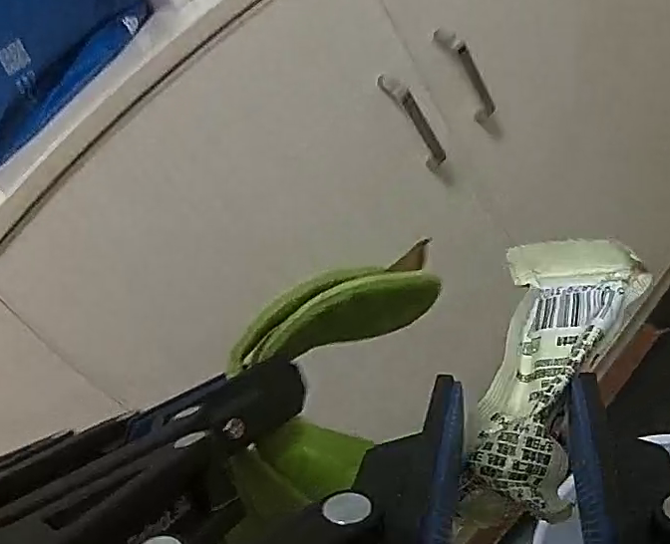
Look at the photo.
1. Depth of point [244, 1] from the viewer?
around 42.3 cm
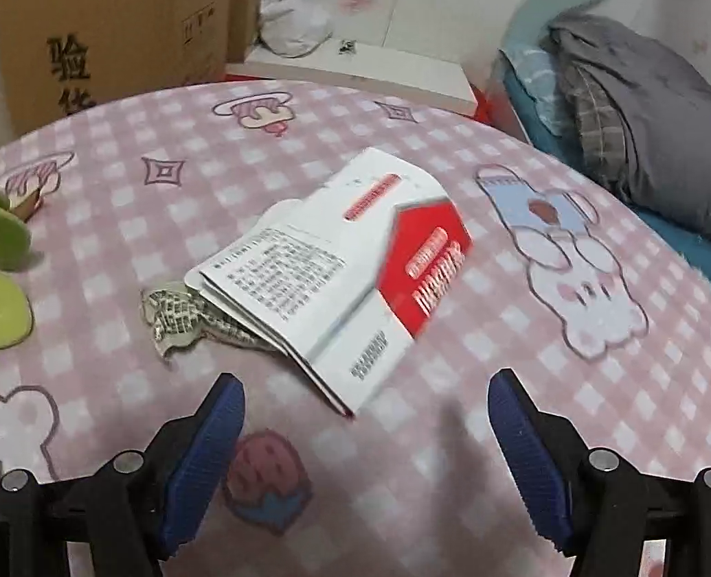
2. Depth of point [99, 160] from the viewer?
around 19.2 cm
